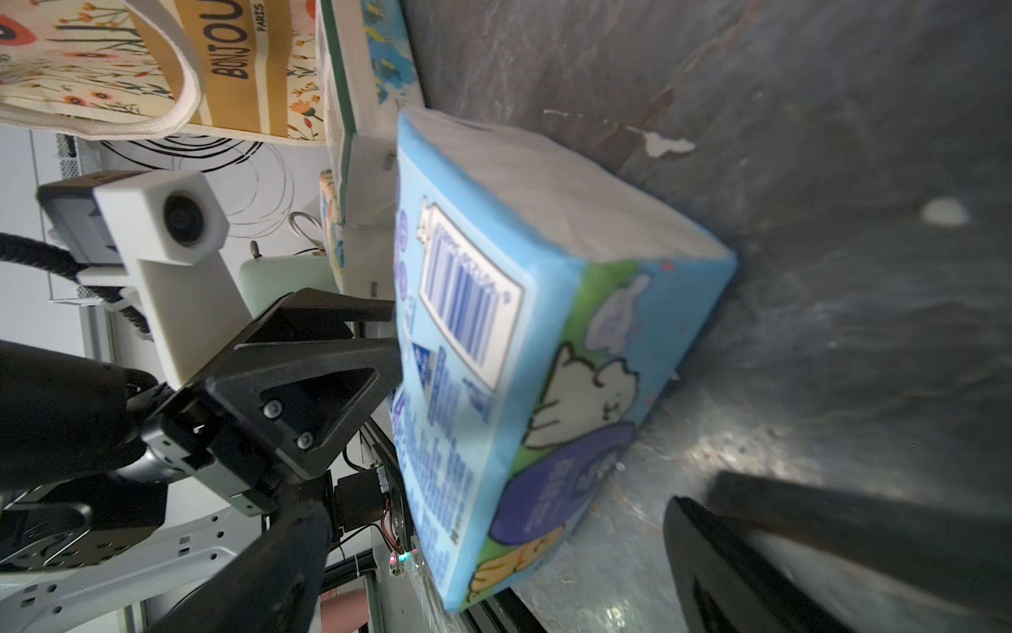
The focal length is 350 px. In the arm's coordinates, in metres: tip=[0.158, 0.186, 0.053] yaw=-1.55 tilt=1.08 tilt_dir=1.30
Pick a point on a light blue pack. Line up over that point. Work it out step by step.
Light blue pack: pixel (560, 282)
Going straight down, the gripper lands at: (497, 517)
Offset right in the picture: about 0.026 m
Offset up in the picture: about 0.062 m
Picture right, in the arm's axes = (cos(yaw), sin(yaw)) = (cos(-1.55), sin(-1.55)) = (0.021, -1.000)
Picture up, in the arm's axes = (-sin(yaw), cos(yaw)) = (1.000, 0.021)
Move = offset right * picture right + offset up * picture up = 0.026 * (0.021, -1.000) + 0.062 * (1.000, 0.021) = (0.063, -0.025) m
Target = tip + move = (0.158, 0.186) + (0.063, -0.025) = (0.221, 0.161) m
Distance to move = sqrt(0.063^2 + (-0.025)^2) = 0.068 m
Lined up to begin with (within 0.02 m)? 0.068 >= 0.02, so no
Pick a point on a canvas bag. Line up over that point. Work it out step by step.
Canvas bag: pixel (100, 60)
Going straight down, the gripper lands at: (497, 517)
Offset right in the picture: about -0.327 m
Offset up in the picture: about 0.188 m
Picture right, in the arm's axes = (cos(yaw), sin(yaw)) = (cos(-1.55), sin(-1.55)) = (0.021, -1.000)
Picture up, in the arm's axes = (-sin(yaw), cos(yaw)) = (1.000, 0.021)
Move = offset right * picture right + offset up * picture up = -0.327 * (0.021, -1.000) + 0.188 * (1.000, 0.021) = (0.181, 0.331) m
Target = tip + move = (0.158, 0.186) + (0.181, 0.331) = (0.339, 0.517) m
Distance to move = sqrt(0.181^2 + 0.331^2) = 0.377 m
Lined up to begin with (within 0.02 m)? 0.377 >= 0.02, so no
